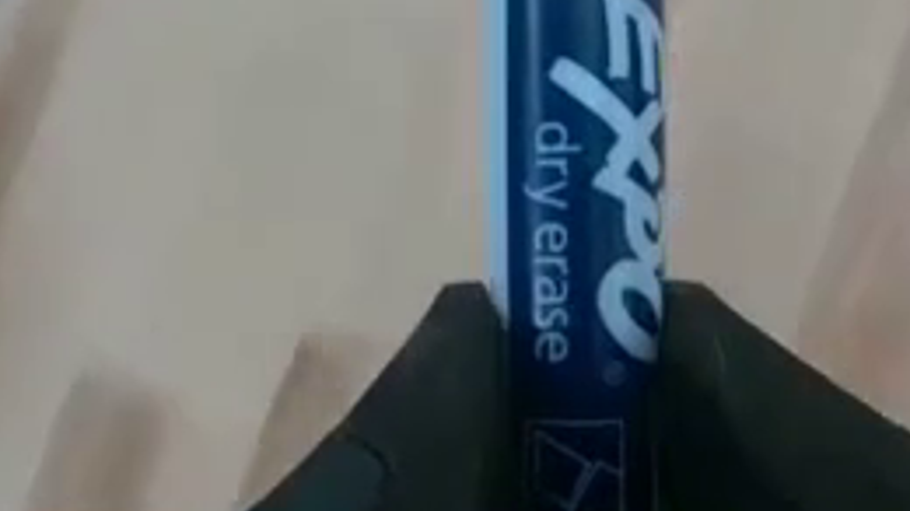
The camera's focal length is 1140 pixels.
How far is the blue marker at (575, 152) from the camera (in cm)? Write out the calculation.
True size ≈ 1.4 cm
Edges: (491, 153), (662, 151)
Size in pixels = √((662 - 491)² + (153 - 151)²) = 171 px
Distance = focal length × true size / size in pixels = 1140 × 1.4 / 171 = 9.3 cm
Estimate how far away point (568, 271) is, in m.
0.092
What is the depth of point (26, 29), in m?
0.250
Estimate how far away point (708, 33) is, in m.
0.218
